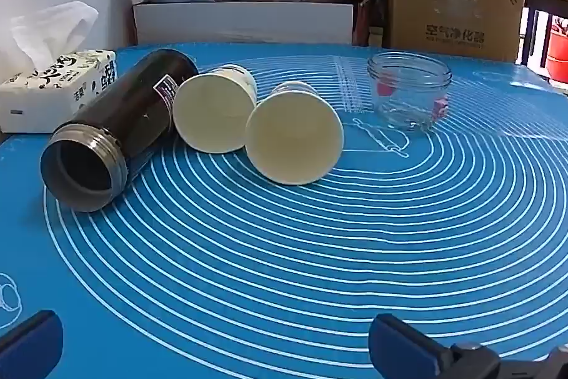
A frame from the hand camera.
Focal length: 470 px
Ignore everything else; how wide is the white paper cup at x=295, y=136 (inches)? Tell me briefly.
=> Approximately 2.8 inches.
The black flask width (inches)? Tell me briefly.
=> roughly 2.3 inches
Could you tell me how far apart the white paper cup at x=295, y=136 and the black flask at x=90, y=159 really are (inches)? Tell me briefly.
=> Roughly 5.6 inches in a straight line.
Which is the more distant of the tissue box at x=41, y=100 and the black flask? Tell me briefly.
=> I think the tissue box.
How far off is the white paper cup at x=295, y=136 from whoever took this picture (inches)? Tell me briefly.
=> Somewhere near 12.8 inches.
